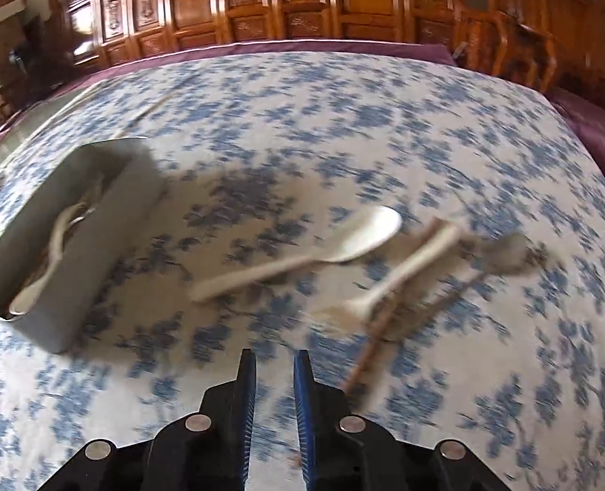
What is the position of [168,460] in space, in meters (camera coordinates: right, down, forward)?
(-0.029, 0.046, 0.055)

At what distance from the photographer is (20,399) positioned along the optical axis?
161 millimetres

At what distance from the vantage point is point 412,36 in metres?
0.978

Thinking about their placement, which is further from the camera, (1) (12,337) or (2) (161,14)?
(2) (161,14)

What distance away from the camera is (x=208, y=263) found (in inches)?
9.37

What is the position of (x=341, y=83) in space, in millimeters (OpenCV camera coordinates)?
(63, -246, 448)

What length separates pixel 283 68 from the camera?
1.678 feet

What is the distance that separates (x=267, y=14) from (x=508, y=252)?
1.265 m

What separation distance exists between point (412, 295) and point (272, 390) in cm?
11.0

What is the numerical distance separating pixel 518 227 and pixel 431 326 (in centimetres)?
14.2

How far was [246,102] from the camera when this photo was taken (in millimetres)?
420

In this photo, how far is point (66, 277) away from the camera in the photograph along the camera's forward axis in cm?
18.6

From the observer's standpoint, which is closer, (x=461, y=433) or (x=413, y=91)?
(x=461, y=433)

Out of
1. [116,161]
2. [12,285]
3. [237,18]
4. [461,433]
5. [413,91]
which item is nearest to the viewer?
[461,433]

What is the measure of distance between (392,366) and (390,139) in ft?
0.814

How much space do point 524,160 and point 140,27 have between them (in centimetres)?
159.0

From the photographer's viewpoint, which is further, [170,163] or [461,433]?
[170,163]

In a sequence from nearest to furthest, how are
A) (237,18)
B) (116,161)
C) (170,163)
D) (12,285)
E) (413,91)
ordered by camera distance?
1. (12,285)
2. (116,161)
3. (170,163)
4. (413,91)
5. (237,18)

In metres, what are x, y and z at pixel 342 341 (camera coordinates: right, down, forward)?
(0.025, 0.058, 0.192)

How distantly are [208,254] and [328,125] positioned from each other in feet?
0.703

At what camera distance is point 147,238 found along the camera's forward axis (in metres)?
0.261

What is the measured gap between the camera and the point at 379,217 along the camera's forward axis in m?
0.233

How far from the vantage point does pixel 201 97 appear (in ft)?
1.504
